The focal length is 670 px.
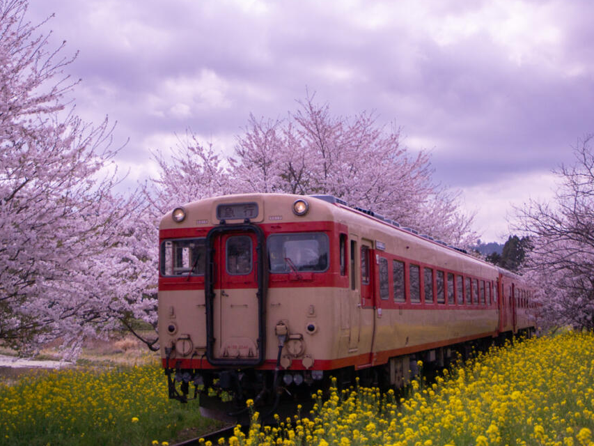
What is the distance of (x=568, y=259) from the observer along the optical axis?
18537 millimetres

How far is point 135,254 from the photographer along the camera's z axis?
577 inches

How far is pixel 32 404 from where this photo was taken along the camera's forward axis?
30.9 feet

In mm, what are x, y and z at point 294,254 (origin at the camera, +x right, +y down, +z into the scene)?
(-25, 369, 7856)

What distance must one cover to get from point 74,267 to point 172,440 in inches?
101

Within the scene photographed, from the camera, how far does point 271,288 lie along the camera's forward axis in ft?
25.6

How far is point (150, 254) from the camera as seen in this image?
13.9m

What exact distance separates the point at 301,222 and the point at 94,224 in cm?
271

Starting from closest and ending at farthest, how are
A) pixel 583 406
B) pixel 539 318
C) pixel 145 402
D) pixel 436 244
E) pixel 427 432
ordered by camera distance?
pixel 427 432, pixel 583 406, pixel 145 402, pixel 436 244, pixel 539 318

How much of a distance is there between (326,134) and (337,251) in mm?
10955

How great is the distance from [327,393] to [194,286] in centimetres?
208

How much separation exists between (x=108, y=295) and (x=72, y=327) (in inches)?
44.8

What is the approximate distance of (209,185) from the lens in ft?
59.7

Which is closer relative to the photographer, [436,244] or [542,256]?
[436,244]

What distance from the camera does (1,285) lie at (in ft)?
23.8

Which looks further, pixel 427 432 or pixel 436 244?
pixel 436 244

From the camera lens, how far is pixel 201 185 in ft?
61.1

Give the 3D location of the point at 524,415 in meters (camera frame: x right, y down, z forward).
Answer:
(2.22, 1.88, 6.64)

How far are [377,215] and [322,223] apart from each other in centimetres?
300

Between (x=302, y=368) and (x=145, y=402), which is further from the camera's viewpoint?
(x=145, y=402)

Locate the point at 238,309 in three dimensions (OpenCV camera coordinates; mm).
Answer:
(-689, 1020, 7924)

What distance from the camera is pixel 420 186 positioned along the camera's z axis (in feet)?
67.2

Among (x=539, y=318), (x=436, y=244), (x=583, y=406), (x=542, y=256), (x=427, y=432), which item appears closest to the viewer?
(x=427, y=432)
